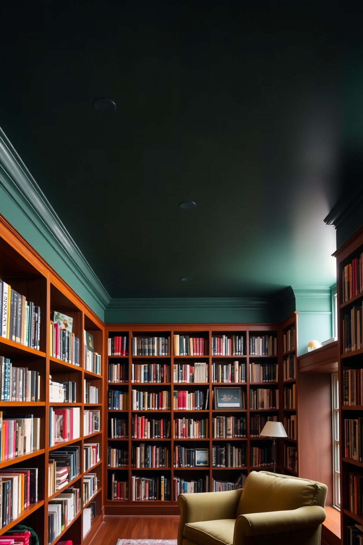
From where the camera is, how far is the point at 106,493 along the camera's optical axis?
6.88m

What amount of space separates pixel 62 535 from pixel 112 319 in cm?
326

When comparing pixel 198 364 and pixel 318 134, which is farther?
pixel 198 364

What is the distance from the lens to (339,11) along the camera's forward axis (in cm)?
191

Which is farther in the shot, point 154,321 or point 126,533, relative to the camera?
point 154,321

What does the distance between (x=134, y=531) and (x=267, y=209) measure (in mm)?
4174

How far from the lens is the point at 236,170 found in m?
3.25

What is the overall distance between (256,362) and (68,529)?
3.44 meters

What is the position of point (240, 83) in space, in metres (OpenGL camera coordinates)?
(0.26, 0.83, -2.32)

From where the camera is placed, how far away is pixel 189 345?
7266mm

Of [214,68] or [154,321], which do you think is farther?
[154,321]

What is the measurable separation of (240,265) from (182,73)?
3423 mm

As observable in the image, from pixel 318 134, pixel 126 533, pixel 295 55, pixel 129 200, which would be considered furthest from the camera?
pixel 126 533

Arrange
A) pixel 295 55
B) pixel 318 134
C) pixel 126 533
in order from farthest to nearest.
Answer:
pixel 126 533, pixel 318 134, pixel 295 55

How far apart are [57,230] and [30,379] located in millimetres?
1221

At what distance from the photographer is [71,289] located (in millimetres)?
4699

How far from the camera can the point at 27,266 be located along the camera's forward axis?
11.4ft

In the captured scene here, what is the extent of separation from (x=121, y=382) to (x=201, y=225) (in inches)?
141

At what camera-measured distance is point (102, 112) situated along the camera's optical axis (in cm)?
256

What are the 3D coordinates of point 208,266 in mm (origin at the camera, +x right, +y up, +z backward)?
(282, 60, -5613)

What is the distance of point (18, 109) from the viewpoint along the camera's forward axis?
8.25 feet

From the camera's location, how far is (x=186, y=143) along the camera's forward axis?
9.48 feet

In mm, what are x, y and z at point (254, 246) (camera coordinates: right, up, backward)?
(676, 241, -4867)
